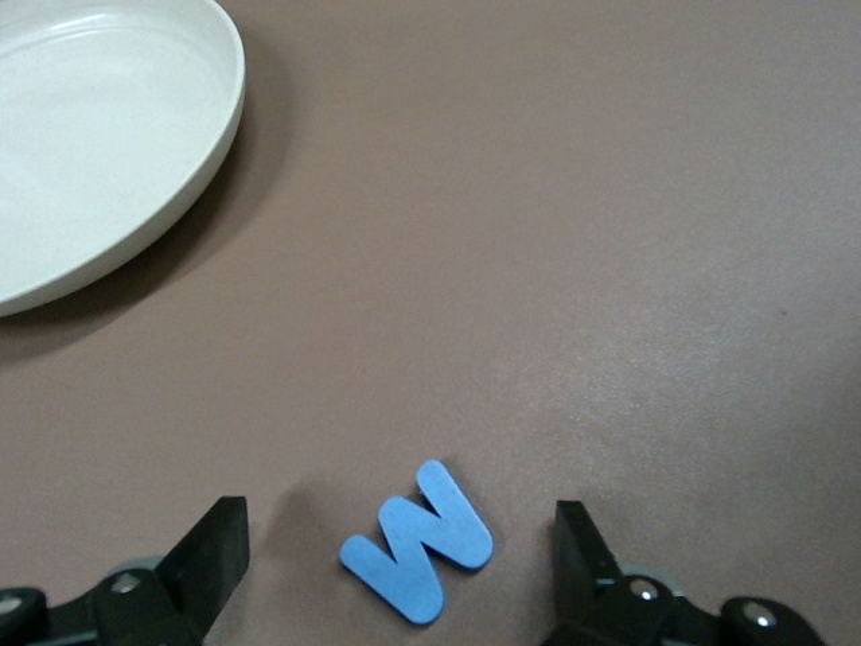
- Does aligning the hand with the plate located at x=124, y=90 involve moving right? (Y/N)
- N
- Does the TCP fall short of the plate located at x=124, y=90 after 0.19 meters along its heading? (Y/N)
- N
- Which way, up or down in the wrist camera picture, should the jaws move so they point straight at the plate located at x=124, y=90?
- up
